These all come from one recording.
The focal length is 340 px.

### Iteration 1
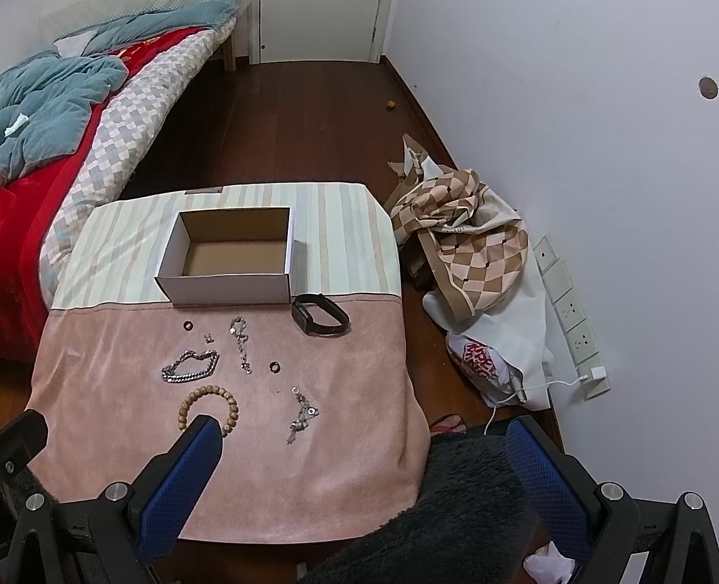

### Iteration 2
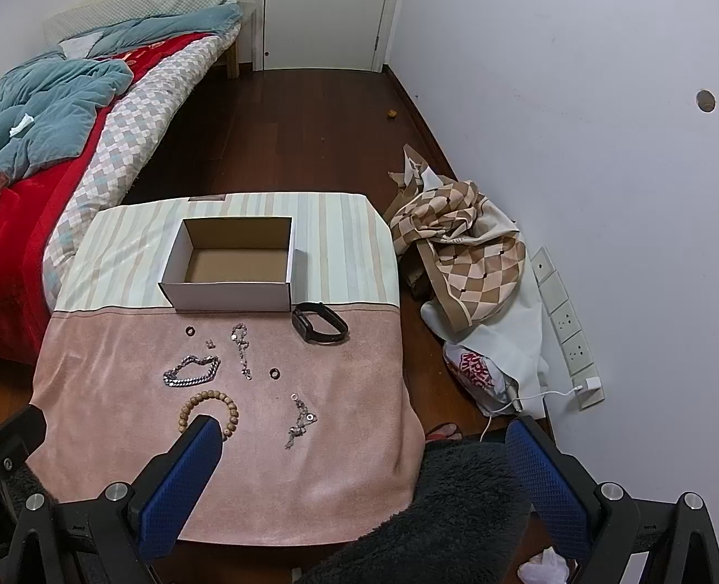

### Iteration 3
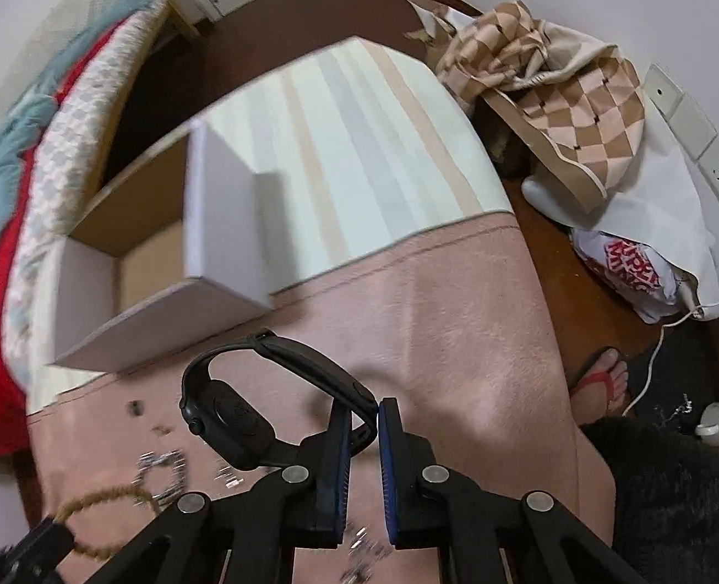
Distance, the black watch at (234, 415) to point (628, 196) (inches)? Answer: 23.5 inches
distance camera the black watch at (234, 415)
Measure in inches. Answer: 4.3 inches
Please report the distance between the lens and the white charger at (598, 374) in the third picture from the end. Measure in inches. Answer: 23.3 inches
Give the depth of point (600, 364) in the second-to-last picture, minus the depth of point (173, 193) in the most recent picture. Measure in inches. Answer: 15.5 inches
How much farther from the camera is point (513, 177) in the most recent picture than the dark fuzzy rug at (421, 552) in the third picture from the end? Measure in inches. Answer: 15.2 inches
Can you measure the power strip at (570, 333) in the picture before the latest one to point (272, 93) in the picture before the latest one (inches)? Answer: 77.0 inches
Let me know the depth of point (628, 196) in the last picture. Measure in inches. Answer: 15.9 inches
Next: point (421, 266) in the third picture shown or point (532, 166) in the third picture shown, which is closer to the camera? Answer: point (421, 266) in the third picture shown
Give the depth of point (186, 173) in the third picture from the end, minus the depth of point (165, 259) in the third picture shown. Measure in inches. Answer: 38.4 inches
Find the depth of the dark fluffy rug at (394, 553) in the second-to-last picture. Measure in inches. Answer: 9.9 inches
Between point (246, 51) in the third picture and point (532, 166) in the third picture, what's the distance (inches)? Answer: 50.9 inches
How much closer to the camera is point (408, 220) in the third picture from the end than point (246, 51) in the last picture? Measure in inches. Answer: 12.2 inches
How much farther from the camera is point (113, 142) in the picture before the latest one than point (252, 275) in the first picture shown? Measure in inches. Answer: 9.3 inches
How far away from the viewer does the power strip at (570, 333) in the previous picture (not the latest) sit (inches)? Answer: 28.4 inches
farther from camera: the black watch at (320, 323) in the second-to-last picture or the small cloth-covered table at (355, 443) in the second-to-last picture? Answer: the black watch
